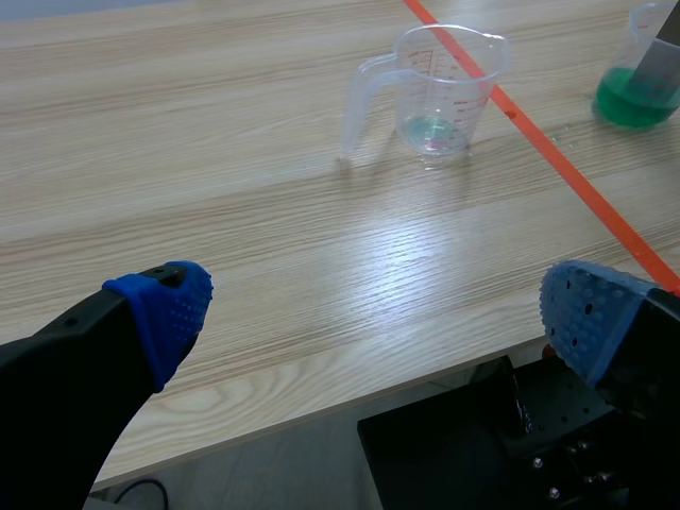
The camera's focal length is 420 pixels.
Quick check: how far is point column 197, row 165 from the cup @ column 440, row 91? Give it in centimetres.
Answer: approximately 22.3 centimetres
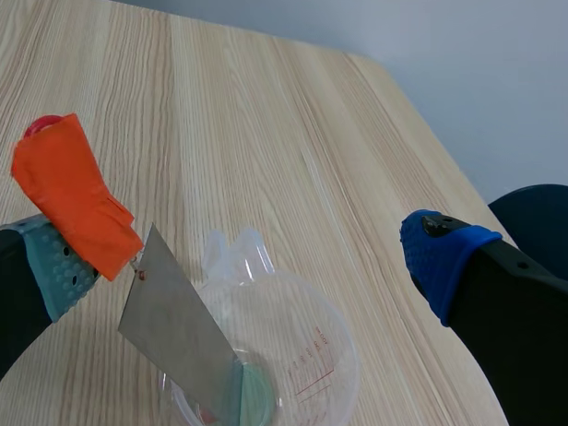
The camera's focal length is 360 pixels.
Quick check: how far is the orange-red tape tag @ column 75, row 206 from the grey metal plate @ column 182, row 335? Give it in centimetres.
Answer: approximately 8.1 centimetres
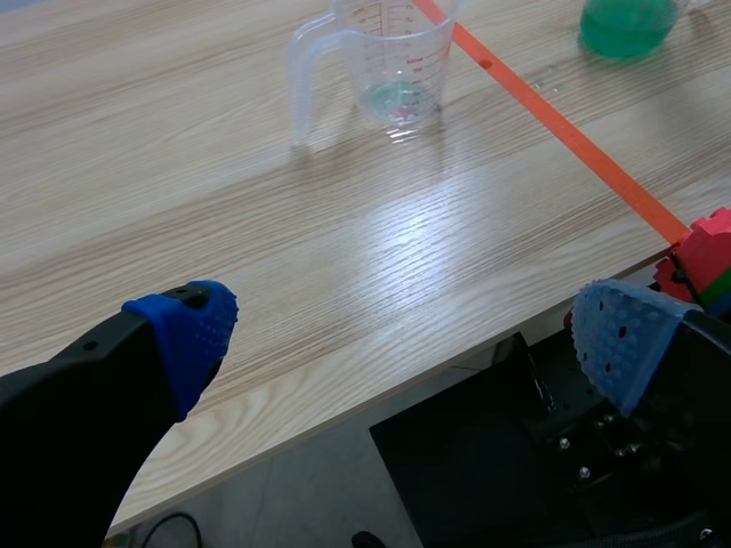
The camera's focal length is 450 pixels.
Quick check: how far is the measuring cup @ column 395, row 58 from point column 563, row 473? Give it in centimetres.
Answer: approximately 39.2 centimetres
